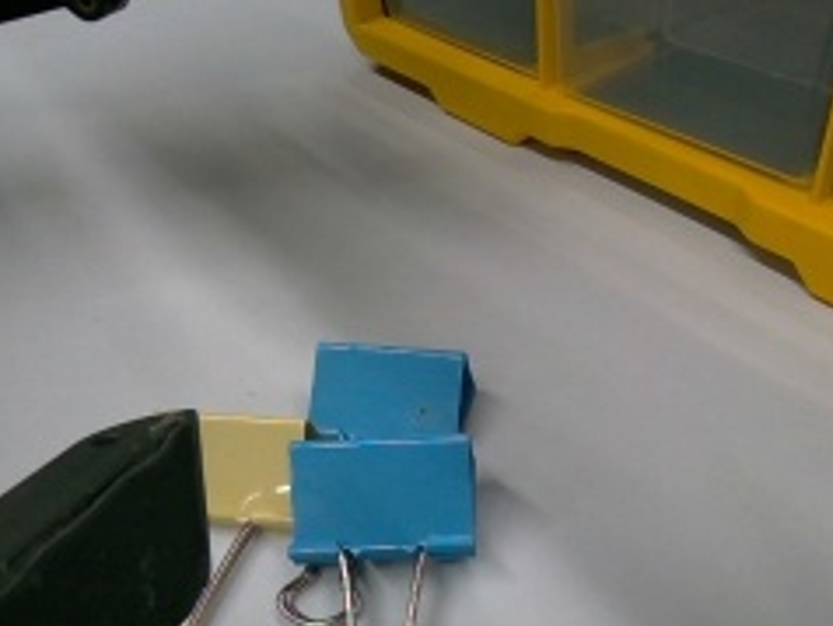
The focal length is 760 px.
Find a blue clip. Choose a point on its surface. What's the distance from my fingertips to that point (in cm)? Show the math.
Where the fingertips would meet: pixel (559, 422), depth ≈ 11.2 cm
Blue clip: pixel (383, 491), depth ≈ 17.2 cm
Forward = object depth − fingertip depth = 17.2 − 11.2 = 6.0 cm
Right of the fingertips ≈ -3.5 cm
Down from the fingertips ≈ 1.9 cm
Straight-line distance = √(forward² + right² + down²) = √(6.0² + (-3.5)² + 1.9²) = 7.2 cm
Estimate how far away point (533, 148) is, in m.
0.31
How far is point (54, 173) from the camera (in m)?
0.34
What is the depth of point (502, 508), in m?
0.19
